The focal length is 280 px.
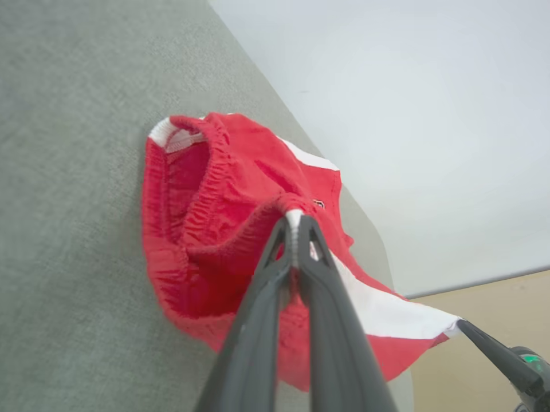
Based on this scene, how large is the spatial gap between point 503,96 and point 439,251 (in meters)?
0.643

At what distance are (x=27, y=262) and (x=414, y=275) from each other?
1328 mm

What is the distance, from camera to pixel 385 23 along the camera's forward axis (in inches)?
20.64

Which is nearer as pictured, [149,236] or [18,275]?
[18,275]

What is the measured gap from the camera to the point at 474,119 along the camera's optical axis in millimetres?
661

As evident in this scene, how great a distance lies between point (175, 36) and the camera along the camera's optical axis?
287mm

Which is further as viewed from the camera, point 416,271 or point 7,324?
point 416,271

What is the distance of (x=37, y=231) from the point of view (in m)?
0.140

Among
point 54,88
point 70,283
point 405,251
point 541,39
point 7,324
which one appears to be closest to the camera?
point 7,324

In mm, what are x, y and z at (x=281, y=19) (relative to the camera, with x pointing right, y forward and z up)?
(12, 525, 347)

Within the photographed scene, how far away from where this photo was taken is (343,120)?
0.672 metres

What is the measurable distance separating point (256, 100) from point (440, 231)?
0.878 m

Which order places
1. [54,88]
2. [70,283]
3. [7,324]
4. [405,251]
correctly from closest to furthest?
[7,324] < [70,283] < [54,88] < [405,251]

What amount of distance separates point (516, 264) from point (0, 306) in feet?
5.122

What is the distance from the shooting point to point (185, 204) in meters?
0.202

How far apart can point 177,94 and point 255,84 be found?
0.670 feet

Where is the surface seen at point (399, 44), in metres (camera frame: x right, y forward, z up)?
(0.251, 0.552, 0.326)

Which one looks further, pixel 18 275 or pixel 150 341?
pixel 150 341

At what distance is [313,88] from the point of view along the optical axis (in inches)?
24.34

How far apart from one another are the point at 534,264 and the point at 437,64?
1090mm

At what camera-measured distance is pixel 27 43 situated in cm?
16.1

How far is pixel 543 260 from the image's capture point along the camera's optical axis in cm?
108.6

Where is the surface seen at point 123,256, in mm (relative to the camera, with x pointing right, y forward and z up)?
(-91, 170, -30)
